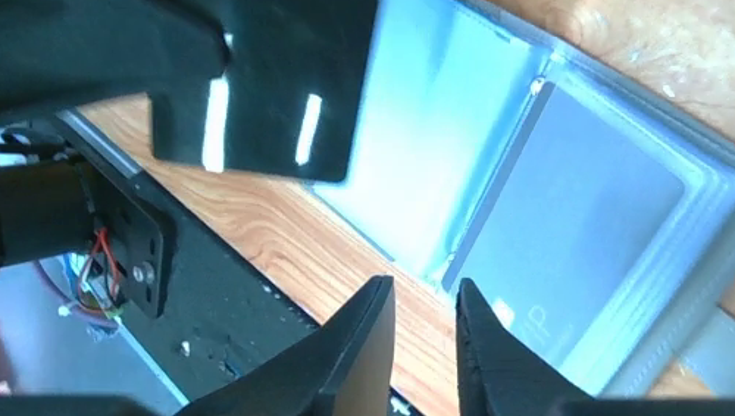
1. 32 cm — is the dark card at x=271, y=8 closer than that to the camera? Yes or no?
Yes
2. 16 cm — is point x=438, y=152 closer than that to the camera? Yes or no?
No
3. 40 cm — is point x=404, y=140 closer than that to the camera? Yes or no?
Yes
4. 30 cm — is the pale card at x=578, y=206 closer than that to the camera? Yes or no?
Yes
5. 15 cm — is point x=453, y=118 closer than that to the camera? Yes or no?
No
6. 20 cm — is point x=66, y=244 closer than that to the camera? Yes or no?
No
